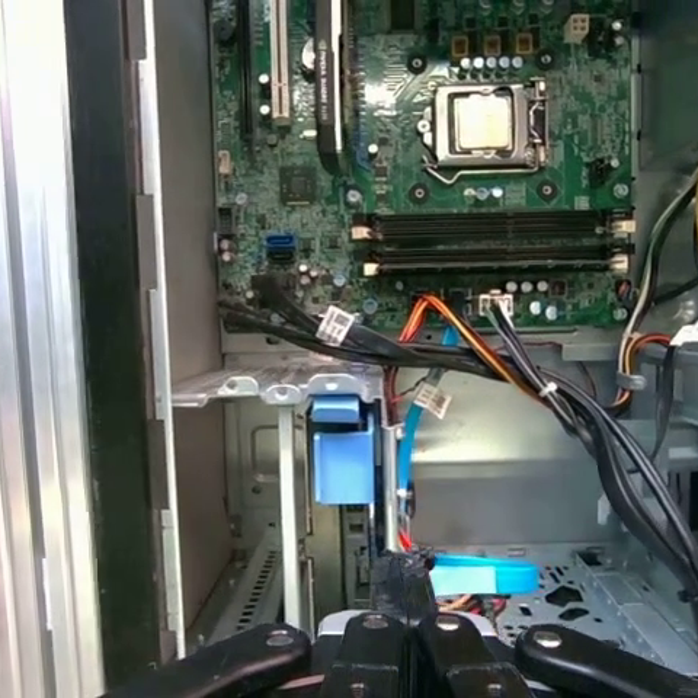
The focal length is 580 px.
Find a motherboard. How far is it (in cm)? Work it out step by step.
Pixel: (415, 146)
Endpoints: (215, 165), (630, 165)
Apparent span = 630 − 215 = 415 px
True span ≈ 24.2 cm
Distance from the camera = focal length × true span / apparent span = 580 × 24.2 / 415 = 33.8 cm
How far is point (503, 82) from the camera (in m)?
0.329
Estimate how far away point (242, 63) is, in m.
0.325
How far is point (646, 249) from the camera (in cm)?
34.2
